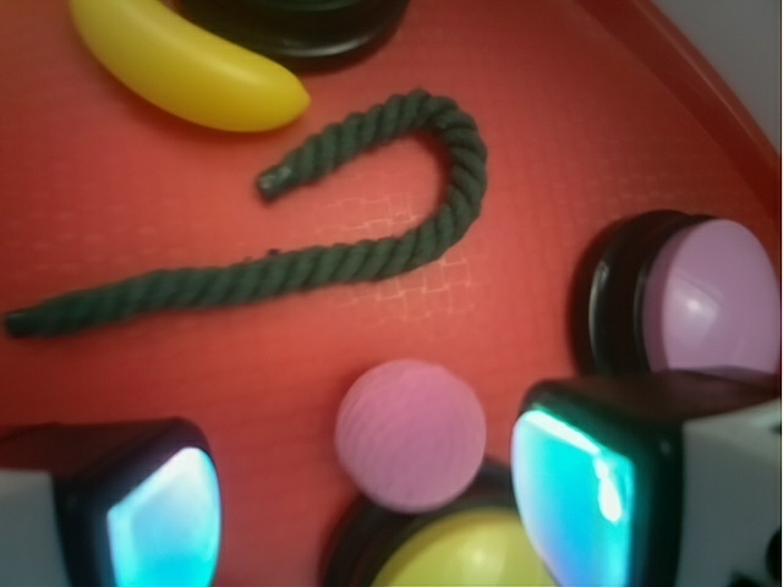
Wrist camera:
**Question:** To drag the yellow banana toward the centre of the photo, which way should it be pulled, right or left?
**Answer:** right

**Question:** Is the yellow banana closer to the image's right edge than to its left edge?
**Answer:** no

